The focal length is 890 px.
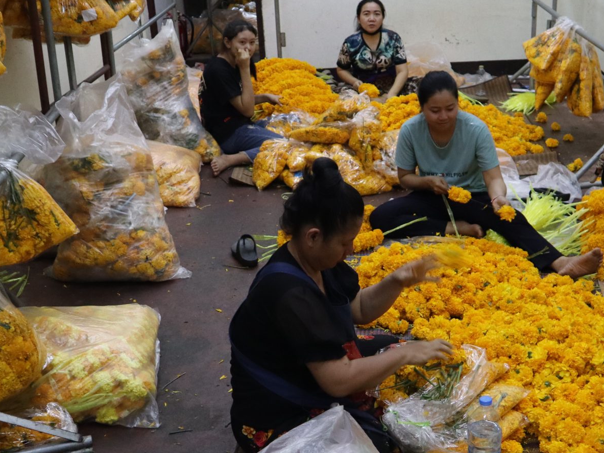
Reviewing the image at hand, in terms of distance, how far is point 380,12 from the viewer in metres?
7.69

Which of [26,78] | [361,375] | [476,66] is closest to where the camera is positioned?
[361,375]

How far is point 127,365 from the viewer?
360cm

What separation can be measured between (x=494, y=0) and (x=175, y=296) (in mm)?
5866

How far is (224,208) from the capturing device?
594 centimetres

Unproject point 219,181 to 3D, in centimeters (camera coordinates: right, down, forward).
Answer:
(-59, -32, 649)

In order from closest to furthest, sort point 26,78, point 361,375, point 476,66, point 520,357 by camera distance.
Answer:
point 361,375 → point 520,357 → point 26,78 → point 476,66

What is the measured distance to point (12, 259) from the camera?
350 cm

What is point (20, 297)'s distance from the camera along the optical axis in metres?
4.68

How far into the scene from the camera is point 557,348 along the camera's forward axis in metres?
3.48

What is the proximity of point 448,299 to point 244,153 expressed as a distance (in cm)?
291

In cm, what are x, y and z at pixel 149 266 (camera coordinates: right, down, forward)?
(-80, 22, 471)

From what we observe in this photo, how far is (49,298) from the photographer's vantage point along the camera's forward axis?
182 inches

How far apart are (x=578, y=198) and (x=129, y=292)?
2.78 metres

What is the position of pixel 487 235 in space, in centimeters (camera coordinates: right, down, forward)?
(102, 5, 485)

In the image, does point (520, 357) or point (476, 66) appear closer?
point (520, 357)

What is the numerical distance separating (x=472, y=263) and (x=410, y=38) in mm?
5504

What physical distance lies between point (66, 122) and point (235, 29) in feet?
7.83

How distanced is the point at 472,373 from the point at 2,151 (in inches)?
79.1

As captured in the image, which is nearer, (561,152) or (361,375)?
(361,375)

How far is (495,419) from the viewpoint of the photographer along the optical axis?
3204mm

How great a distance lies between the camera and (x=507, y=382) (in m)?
3.37

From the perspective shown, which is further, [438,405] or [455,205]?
[455,205]
